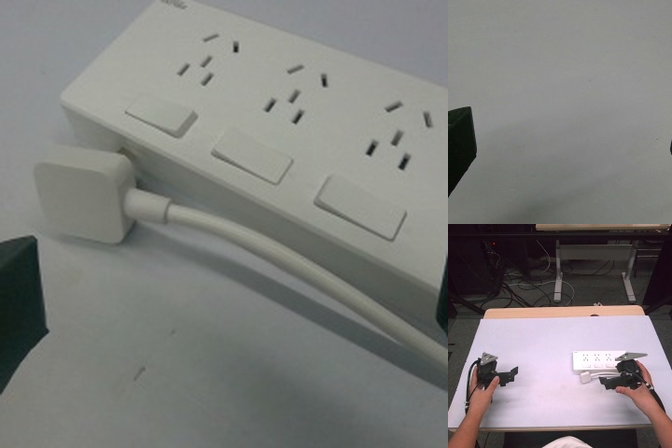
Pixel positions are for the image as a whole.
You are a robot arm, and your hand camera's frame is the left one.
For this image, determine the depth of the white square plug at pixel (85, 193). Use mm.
150 mm.
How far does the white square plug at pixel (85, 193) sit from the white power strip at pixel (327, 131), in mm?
97 mm.
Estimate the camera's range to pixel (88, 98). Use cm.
17.6 cm.
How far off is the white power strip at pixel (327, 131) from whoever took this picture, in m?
0.161 m.
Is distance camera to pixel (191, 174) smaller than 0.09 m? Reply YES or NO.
NO.
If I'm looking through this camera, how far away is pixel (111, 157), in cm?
15.2 cm.
